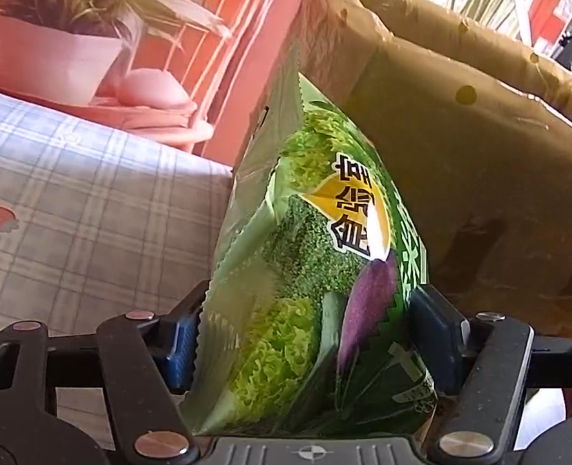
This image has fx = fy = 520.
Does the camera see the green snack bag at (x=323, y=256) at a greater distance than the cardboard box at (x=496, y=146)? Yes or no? no
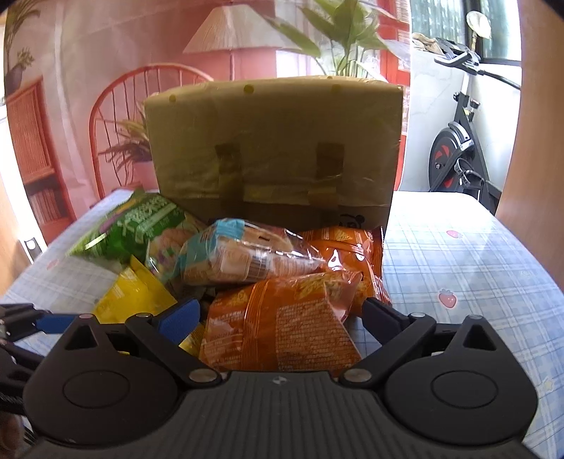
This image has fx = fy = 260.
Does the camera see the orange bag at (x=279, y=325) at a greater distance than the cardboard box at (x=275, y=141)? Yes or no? no
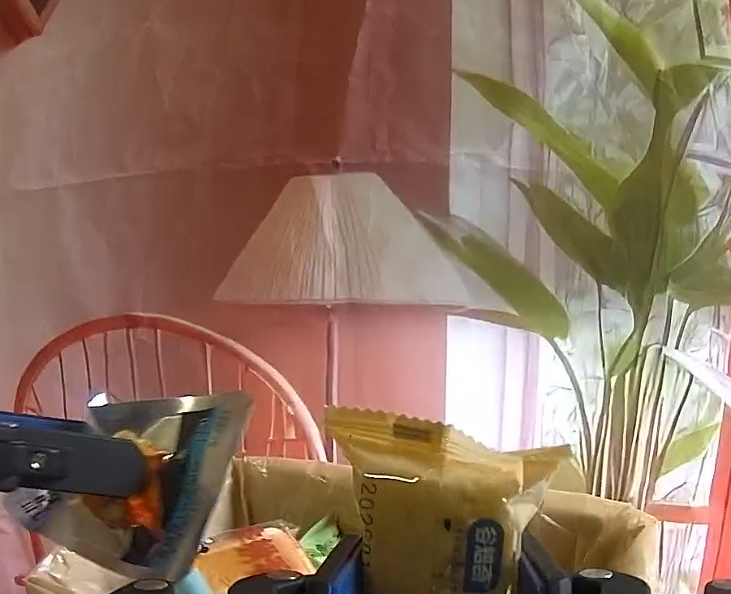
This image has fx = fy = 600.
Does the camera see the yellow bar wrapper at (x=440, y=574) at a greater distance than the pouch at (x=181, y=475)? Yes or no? no
